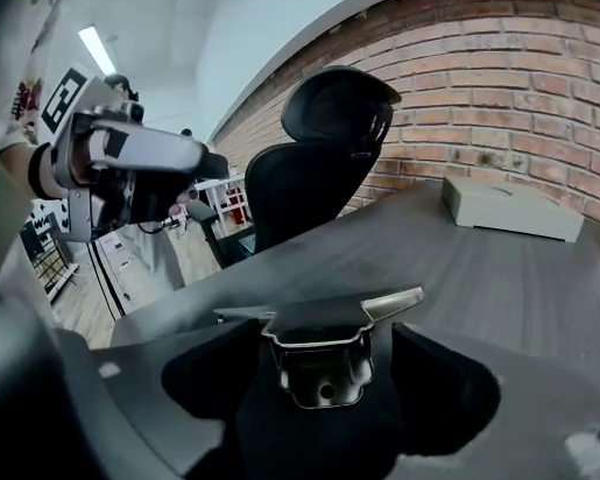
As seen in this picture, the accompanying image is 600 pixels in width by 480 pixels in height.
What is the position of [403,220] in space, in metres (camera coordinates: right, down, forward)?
(0.166, -0.031, 0.255)

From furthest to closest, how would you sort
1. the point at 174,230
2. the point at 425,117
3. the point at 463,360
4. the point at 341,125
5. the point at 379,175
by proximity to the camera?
the point at 174,230, the point at 379,175, the point at 425,117, the point at 341,125, the point at 463,360

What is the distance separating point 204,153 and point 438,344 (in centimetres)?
18.4

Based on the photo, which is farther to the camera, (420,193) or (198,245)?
(198,245)

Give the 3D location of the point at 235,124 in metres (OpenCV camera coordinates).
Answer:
(-0.724, -1.250, 1.706)

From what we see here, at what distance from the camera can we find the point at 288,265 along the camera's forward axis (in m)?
0.204

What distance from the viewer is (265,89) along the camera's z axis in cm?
104.0

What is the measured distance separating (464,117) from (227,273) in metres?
0.677

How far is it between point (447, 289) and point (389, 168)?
0.610 metres

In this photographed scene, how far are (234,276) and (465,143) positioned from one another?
25.62 inches

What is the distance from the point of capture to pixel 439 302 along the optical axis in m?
0.115

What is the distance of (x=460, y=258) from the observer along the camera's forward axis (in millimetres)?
151

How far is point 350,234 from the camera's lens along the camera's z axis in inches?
9.61

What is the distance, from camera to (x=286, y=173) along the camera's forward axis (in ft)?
1.088

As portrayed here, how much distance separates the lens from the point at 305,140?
323 millimetres

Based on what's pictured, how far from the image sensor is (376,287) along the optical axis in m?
0.149

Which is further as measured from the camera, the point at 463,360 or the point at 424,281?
the point at 424,281

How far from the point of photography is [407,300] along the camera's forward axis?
122mm

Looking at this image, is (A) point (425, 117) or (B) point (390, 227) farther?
(A) point (425, 117)

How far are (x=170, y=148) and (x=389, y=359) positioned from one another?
20.8 centimetres

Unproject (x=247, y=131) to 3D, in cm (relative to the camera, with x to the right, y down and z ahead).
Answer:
(-51.8, -102.6, 152.2)

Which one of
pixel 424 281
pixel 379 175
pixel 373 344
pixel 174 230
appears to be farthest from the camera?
pixel 174 230

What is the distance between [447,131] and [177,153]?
644 millimetres
